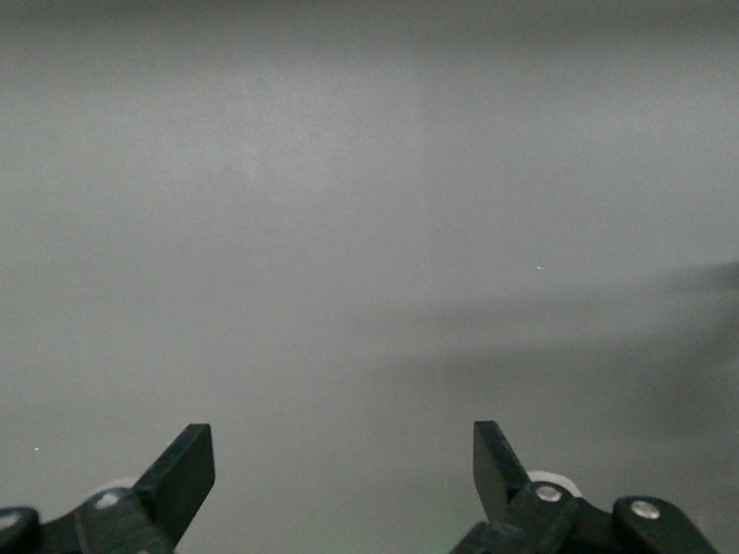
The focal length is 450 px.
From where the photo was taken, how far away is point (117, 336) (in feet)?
1.928

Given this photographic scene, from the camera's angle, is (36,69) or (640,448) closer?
(36,69)

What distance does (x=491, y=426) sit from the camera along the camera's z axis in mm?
144

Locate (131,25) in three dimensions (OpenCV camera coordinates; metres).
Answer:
(-0.286, -0.303, 0.524)

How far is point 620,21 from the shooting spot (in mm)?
520

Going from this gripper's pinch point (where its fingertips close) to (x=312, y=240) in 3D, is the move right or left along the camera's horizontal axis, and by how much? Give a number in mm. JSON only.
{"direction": "left", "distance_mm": 66}

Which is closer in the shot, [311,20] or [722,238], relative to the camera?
[311,20]

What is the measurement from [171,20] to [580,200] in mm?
538

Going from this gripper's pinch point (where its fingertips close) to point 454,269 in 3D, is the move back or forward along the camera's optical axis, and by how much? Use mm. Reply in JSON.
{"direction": "forward", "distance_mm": 406}

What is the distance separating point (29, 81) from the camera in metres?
0.535

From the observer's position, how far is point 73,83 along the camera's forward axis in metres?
0.535

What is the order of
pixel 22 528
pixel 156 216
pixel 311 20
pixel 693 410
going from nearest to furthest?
pixel 22 528
pixel 311 20
pixel 156 216
pixel 693 410

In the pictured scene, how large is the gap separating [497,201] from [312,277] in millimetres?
251

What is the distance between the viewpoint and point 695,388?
1.955 feet

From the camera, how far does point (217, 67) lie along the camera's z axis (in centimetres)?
53.1

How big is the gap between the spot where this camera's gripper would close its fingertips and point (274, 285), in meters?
0.431

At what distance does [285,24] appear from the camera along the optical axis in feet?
1.715

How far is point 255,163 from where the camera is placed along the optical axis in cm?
54.9

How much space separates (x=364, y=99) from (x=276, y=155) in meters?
0.126

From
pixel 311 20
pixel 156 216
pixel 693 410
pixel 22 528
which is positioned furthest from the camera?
pixel 693 410

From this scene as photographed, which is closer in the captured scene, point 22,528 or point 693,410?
point 22,528

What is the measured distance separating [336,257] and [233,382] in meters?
0.219

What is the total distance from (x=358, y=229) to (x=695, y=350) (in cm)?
47.3

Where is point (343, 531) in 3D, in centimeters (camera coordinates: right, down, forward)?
(-4.2, 35.6, 63.5)

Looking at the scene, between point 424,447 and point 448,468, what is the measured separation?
0.152 ft

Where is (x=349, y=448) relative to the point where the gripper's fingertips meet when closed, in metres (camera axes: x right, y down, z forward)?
(-0.022, 0.166, 0.448)

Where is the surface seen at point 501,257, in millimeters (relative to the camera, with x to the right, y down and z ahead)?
(163, -31, 568)
